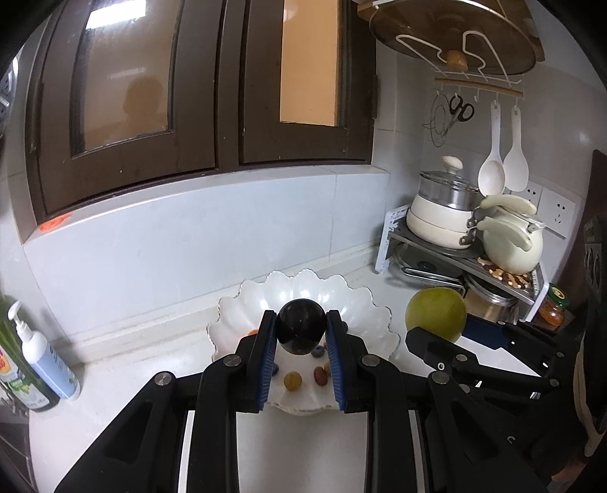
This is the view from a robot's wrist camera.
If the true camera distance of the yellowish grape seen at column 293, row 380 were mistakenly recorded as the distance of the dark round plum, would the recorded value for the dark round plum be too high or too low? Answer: Too high
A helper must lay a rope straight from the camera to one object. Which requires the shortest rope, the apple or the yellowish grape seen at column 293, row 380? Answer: The apple
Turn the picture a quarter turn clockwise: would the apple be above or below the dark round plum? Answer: Below
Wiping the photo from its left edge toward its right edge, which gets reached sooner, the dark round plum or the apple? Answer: The dark round plum
